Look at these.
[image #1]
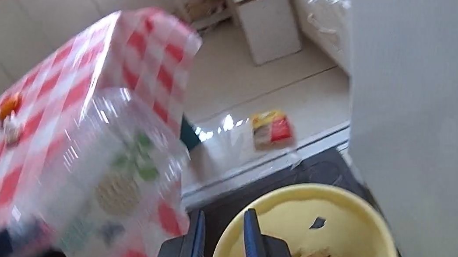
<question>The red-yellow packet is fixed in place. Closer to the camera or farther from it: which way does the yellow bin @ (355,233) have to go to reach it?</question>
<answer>farther</answer>
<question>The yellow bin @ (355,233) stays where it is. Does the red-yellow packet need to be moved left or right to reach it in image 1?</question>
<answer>right</answer>
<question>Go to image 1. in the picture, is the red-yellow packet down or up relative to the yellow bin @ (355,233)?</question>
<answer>up</answer>
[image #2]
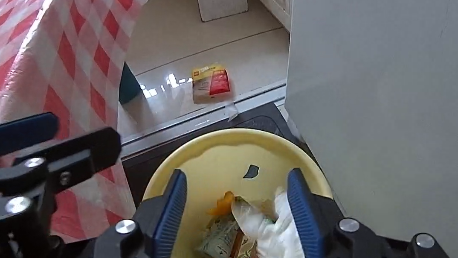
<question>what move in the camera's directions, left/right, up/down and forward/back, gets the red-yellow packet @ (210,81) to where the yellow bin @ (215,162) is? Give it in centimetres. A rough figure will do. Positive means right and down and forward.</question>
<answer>4, 15, -34</answer>
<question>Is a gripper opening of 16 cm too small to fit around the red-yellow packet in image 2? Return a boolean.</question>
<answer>false</answer>
